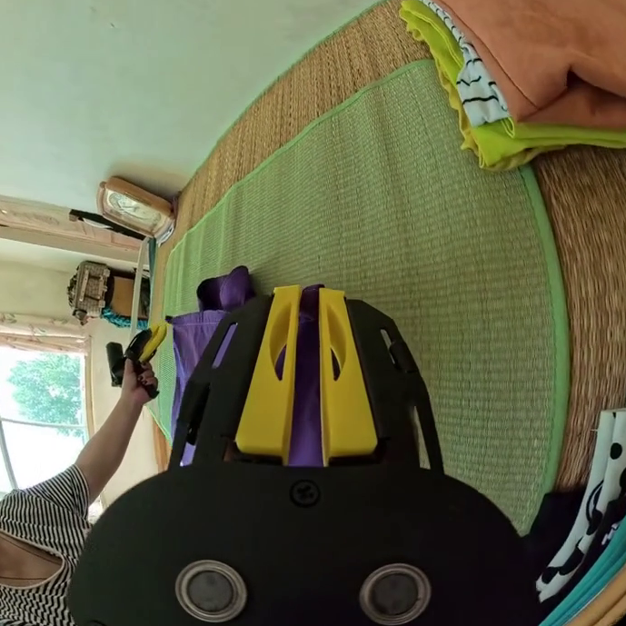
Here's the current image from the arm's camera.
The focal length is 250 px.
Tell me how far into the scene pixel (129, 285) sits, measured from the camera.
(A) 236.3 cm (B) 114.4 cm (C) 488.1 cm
A
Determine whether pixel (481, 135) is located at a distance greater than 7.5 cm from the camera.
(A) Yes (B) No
A
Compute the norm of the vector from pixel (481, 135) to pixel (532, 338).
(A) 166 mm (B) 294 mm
A
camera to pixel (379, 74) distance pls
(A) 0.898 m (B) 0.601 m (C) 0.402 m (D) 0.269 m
D
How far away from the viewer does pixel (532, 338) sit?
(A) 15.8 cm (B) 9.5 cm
A
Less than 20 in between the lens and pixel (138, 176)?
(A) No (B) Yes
A
